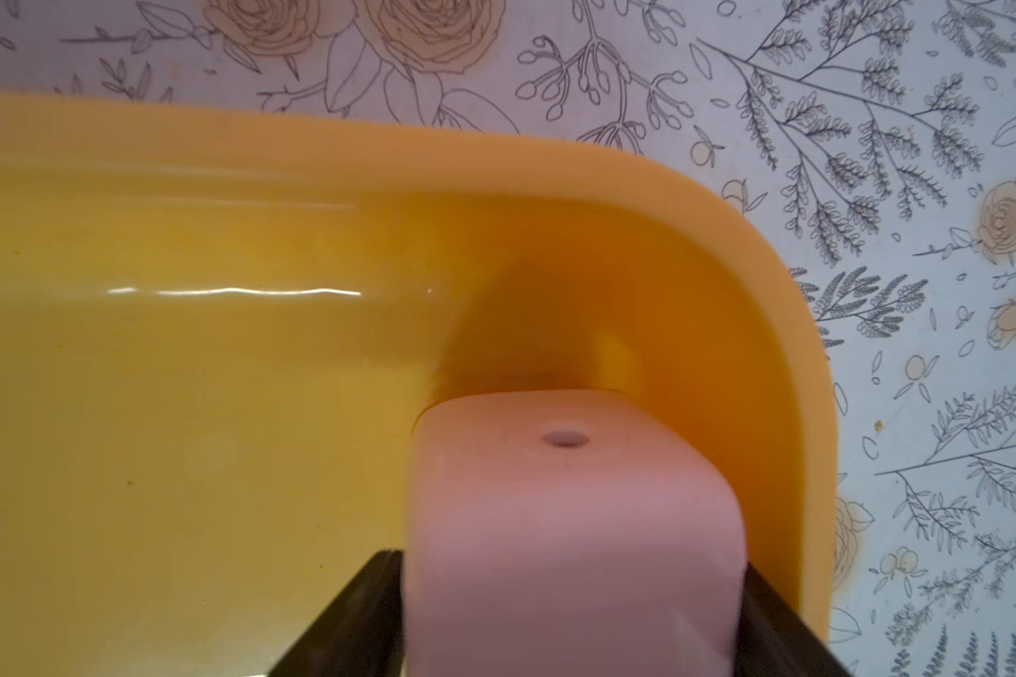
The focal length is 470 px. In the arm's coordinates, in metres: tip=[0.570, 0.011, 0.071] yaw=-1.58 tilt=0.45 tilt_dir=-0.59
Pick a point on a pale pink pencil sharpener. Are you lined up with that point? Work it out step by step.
Pale pink pencil sharpener: pixel (569, 544)
Spot straight below the gripper: (553, 584)
Gap right in the image ≈ -0.004 m
Gap up in the image ≈ 0.023 m
Image right, in the arm's axes = (cos(yaw), sin(yaw)) = (cos(-1.58), sin(-1.58)) = (-0.009, -1.000)
Image up, in the arm's axes = (-sin(yaw), cos(yaw)) = (1.000, -0.009)
Move = gap right * image right + gap up * image up = -0.004 * (-0.009, -1.000) + 0.023 * (1.000, -0.009) = (0.023, 0.004) m
New position = tip + move = (0.570, 0.011) + (0.023, 0.004) = (0.593, 0.015) m
Length of the move = sqrt(0.023^2 + 0.004^2) = 0.023 m
Lined up (within 0.02 m)? 0.023 >= 0.02, so no
